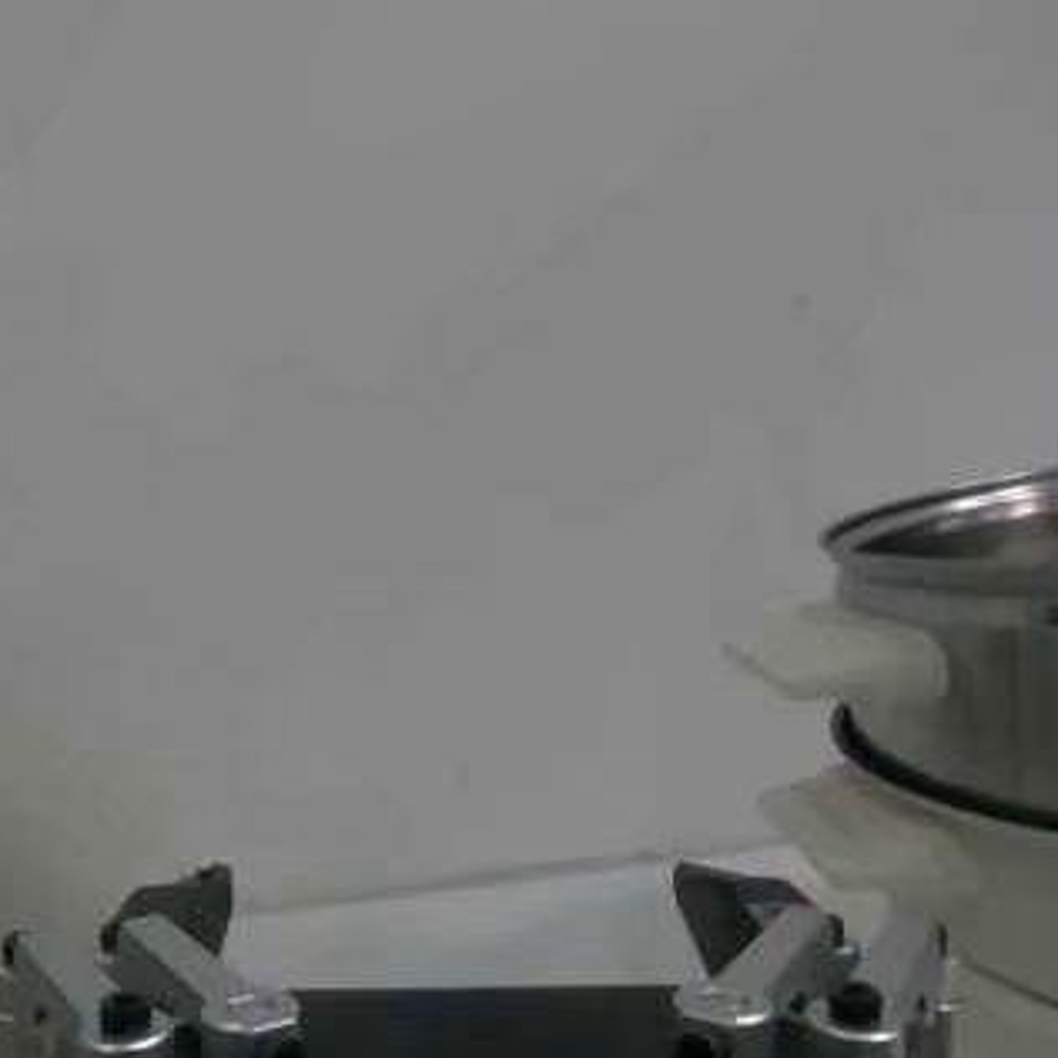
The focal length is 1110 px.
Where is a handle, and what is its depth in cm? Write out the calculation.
Pixel: (832, 651)
Edges: (755, 643), (944, 668)
Apparent size = sqrt((944 - 755)^2 + (668 - 643)^2) = 191 px
True size ≈ 6.2 cm
Distance from the camera = focal length * true size / apparent size = 1110 * 6.2 / 191 = 36.0 cm
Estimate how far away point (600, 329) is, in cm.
66.2
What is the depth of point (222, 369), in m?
0.699
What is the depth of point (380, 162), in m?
0.664
